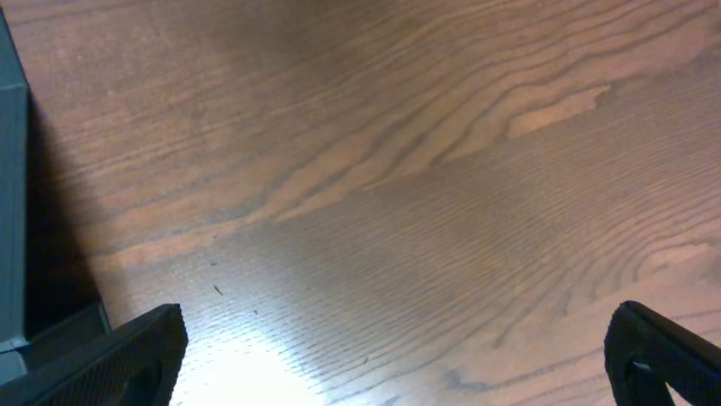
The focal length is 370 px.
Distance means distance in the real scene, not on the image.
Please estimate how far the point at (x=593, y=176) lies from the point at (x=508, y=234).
107 millimeters
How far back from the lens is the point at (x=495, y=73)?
334 millimeters
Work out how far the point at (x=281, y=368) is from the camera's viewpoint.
303 millimeters
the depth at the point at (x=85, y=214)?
273 millimeters
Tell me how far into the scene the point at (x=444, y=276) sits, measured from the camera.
329 millimeters
